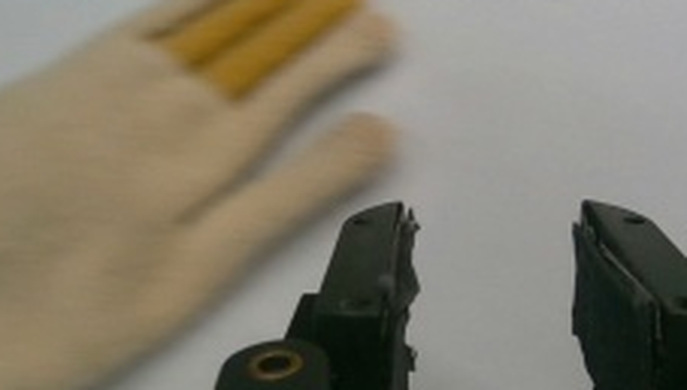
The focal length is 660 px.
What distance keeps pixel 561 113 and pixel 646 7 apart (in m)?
0.06

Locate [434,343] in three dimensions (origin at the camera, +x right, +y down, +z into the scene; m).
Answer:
(0.022, 0.036, 0.157)

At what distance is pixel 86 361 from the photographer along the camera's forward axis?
16.5 cm

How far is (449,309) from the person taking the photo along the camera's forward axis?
0.16 meters

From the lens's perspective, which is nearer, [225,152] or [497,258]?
[497,258]

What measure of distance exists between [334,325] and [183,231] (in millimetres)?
110

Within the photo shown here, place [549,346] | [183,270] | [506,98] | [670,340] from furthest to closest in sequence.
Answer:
[506,98], [183,270], [549,346], [670,340]

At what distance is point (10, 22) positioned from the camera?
0.824ft

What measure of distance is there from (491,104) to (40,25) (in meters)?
0.16

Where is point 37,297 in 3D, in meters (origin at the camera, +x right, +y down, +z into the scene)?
(-0.074, 0.026, 0.172)

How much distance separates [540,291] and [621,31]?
101 millimetres

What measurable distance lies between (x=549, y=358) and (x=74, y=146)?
0.451 feet

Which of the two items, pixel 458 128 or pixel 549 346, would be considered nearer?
pixel 549 346

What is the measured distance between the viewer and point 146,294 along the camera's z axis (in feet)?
0.56

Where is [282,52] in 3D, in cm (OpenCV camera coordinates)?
(-1.8, -4.3, 20.8)

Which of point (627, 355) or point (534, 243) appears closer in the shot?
point (627, 355)

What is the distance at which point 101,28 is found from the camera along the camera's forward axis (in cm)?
24.3

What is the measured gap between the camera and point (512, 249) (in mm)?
168

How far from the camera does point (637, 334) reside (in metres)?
0.07

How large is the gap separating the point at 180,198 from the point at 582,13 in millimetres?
142

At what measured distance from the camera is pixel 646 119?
187mm

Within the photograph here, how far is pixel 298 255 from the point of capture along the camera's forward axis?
17.7cm

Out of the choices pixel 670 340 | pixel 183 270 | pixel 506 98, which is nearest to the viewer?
pixel 670 340
